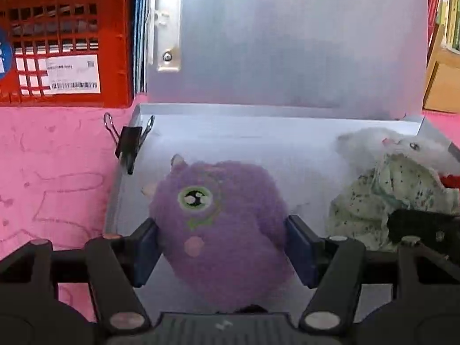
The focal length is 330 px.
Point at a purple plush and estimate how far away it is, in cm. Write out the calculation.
Location: (221, 220)
Edges: (160, 247), (285, 208)
Apparent size = √((285 - 160)² + (247 - 208)²) = 131 px
Actual size ≈ 5.5 cm
Depth = focal length × actual size / apparent size = 330 × 5.5 / 131 = 13.9 cm
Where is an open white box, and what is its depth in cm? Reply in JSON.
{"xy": [208, 137], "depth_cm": 28.2}
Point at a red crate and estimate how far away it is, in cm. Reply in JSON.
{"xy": [3, 52], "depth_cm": 29.4}
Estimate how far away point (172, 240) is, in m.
0.129
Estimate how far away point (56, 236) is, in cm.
18.8
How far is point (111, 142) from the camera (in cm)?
28.1
